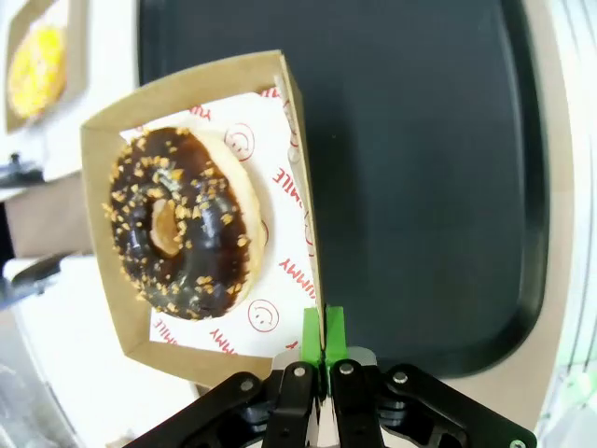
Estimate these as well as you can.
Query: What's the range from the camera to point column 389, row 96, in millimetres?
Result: about 191 mm
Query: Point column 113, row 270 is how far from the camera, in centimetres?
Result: about 17 cm
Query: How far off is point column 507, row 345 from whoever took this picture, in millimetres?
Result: about 192 mm
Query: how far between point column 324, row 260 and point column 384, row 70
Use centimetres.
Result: about 13 cm
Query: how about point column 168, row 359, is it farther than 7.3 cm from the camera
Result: yes
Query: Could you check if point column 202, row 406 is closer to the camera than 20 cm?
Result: yes
